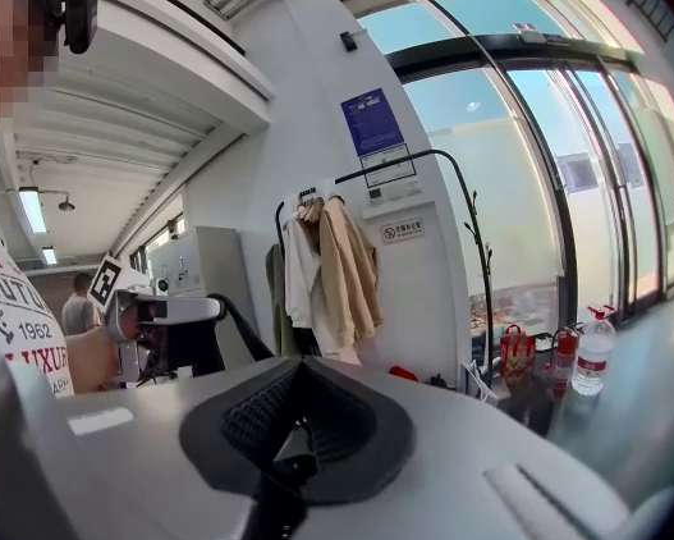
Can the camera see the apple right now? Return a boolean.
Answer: false
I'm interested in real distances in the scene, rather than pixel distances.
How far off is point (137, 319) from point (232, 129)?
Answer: 1.94 m
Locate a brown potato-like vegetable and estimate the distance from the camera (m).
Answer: I can't see the brown potato-like vegetable here.
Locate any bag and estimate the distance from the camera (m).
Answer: (192, 349), 0.20 m
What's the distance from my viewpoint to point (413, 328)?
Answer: 1.19 m
